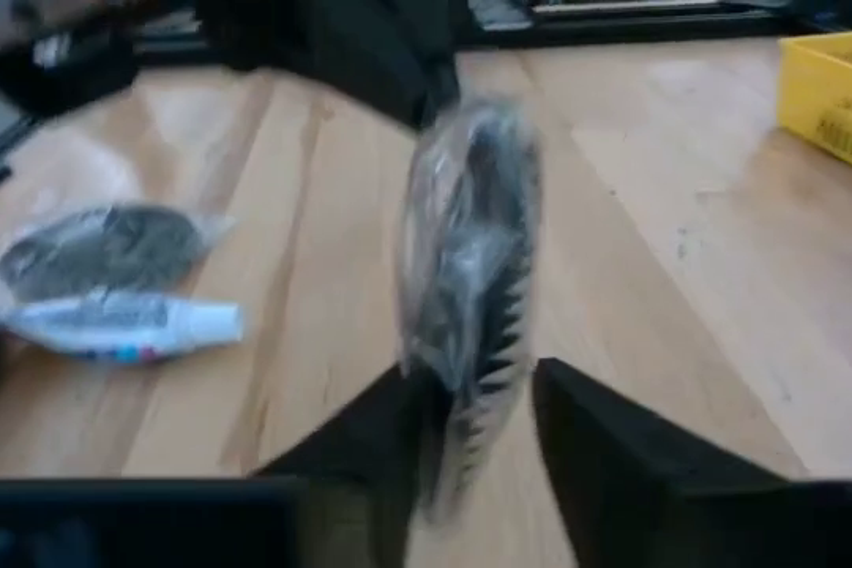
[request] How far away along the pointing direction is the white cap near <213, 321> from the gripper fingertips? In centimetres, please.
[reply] Something like 9.6 centimetres.
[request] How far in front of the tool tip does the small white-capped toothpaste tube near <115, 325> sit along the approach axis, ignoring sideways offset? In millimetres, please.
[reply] Roughly 90 millimetres.
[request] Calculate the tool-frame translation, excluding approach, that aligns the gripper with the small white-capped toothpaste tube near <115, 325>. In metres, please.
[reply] Move the gripper 0.134 metres to the left and 0.030 metres down.
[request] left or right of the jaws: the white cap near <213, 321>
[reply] Pretty sure it's left.
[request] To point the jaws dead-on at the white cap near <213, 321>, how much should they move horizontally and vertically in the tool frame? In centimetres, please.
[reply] The alignment correction needed for the white cap near <213, 321> in the gripper's frame is 9.7 centimetres to the left and 3.1 centimetres down.
